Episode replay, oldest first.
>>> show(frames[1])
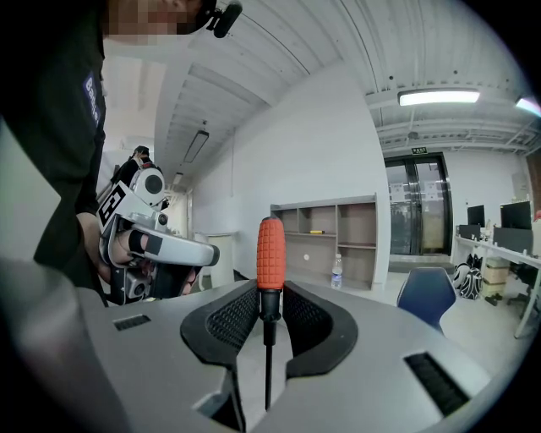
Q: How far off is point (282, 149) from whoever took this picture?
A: 50.4 inches
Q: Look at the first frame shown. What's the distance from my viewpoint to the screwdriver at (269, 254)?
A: 3.9 inches
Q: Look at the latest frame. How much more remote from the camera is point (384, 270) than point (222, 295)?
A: 23.0 inches
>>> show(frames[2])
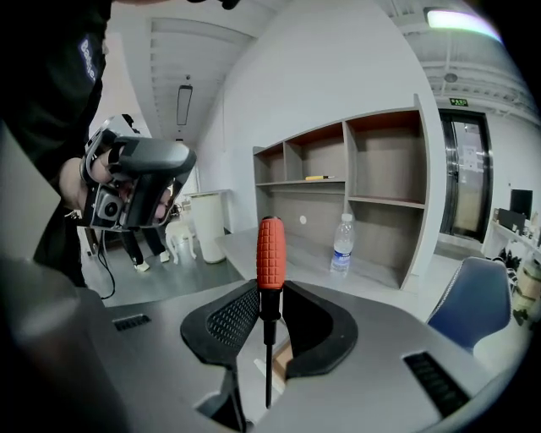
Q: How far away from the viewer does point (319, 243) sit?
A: 26.5 inches
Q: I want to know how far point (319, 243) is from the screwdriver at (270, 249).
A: 25.3 inches
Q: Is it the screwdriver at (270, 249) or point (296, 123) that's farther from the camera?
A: Point (296, 123)
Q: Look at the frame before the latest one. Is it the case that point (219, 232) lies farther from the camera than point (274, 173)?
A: Yes
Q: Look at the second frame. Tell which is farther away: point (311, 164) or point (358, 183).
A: Point (311, 164)
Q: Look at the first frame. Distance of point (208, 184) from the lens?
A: 109.9 inches
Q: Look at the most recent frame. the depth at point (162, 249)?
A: 50.8 inches
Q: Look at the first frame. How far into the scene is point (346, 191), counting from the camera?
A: 33.9 inches
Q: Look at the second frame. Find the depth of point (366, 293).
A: 12.0 inches
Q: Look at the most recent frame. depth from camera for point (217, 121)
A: 65.3 inches
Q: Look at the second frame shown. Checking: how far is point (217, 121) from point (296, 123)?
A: 68.3 inches
